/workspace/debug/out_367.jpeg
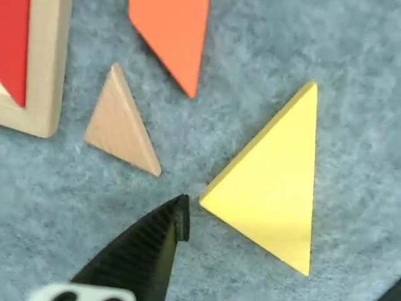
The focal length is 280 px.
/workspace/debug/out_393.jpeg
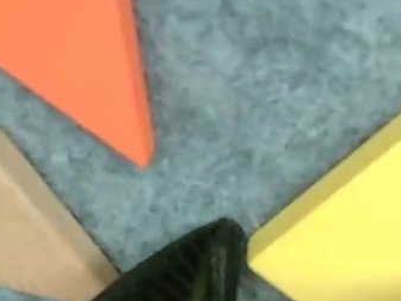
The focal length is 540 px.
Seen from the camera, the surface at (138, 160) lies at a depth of 9.9 cm.
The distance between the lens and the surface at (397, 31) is 8.8 cm.
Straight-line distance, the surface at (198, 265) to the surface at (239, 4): 4.8 cm.
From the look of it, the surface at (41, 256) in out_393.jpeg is 11.3 cm from the camera.
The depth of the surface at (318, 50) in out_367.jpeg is 10.1 cm.
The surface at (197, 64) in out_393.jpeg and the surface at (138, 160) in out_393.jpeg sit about 2.0 cm from each other.
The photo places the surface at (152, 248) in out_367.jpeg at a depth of 9.1 cm.
